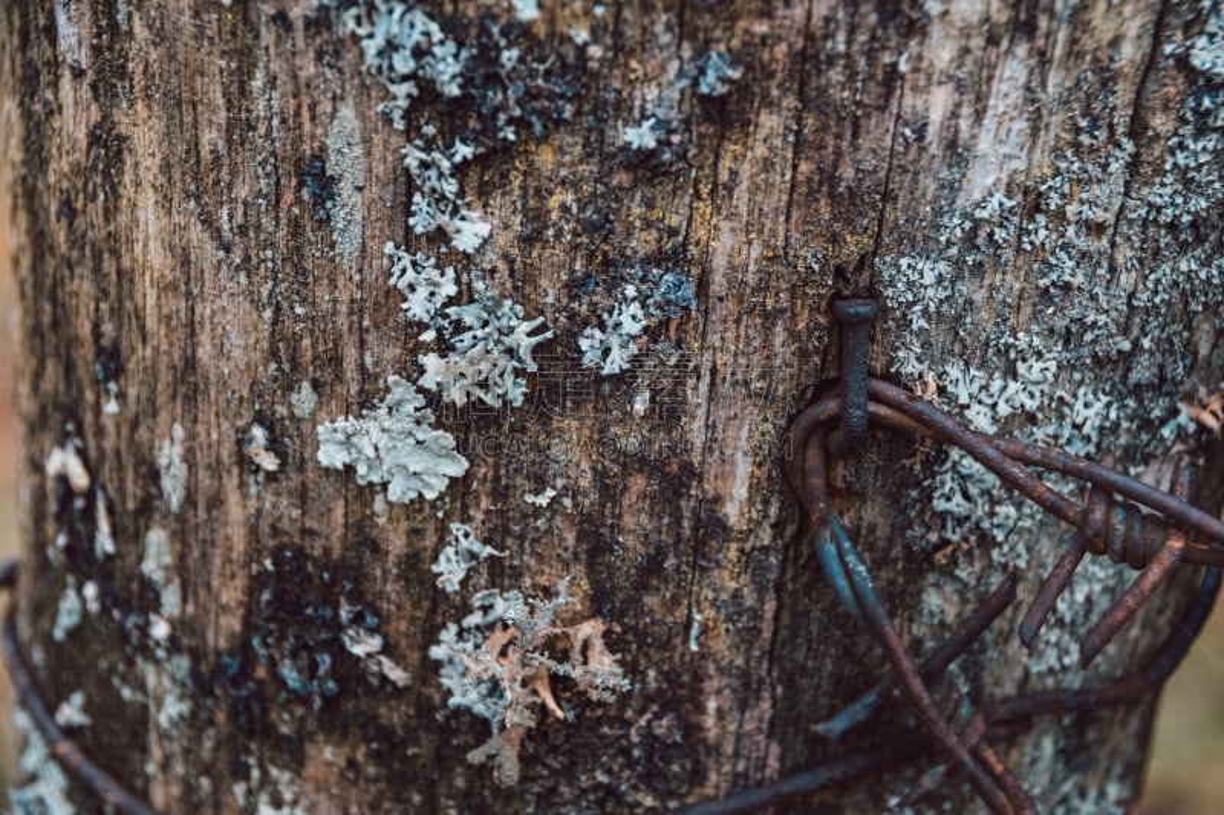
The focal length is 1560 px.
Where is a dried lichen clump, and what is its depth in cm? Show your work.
Location: (520, 667)
Edge pixels: (450, 707), (602, 621)
Size in pixels = sqrt((602 - 450)^2 + (707 - 621)^2) = 175 px
True size ≈ 2.7 cm
Depth = focal length * true size / size in pixels = 1560 * 2.7 / 175 = 24.1 cm
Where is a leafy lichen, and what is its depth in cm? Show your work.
Location: (393, 445)
Edge pixels: (320, 427), (467, 465)
Size in pixels = sqrt((467 - 320)^2 + (465 - 427)^2) = 152 px
True size ≈ 2.2 cm
Depth = focal length * true size / size in pixels = 1560 * 2.2 / 152 = 22.6 cm
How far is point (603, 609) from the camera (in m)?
0.24
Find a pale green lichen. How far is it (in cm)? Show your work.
Location: (346, 184)
Edge pixels: (343, 104), (349, 262)
Size in pixels = sqrt((349 - 343)^2 + (262 - 104)^2) = 158 px
True size ≈ 2.2 cm
Depth = focal length * true size / size in pixels = 1560 * 2.2 / 158 = 21.7 cm
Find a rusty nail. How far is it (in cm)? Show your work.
Location: (854, 366)
Edge pixels: (852, 450), (856, 297)
Size in pixels = sqrt((856 - 852)^2 + (450 - 297)^2) = 153 px
True size ≈ 2.1 cm
Depth = focal length * true size / size in pixels = 1560 * 2.1 / 153 = 21.4 cm
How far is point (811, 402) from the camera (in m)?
0.23
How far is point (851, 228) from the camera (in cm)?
21.5
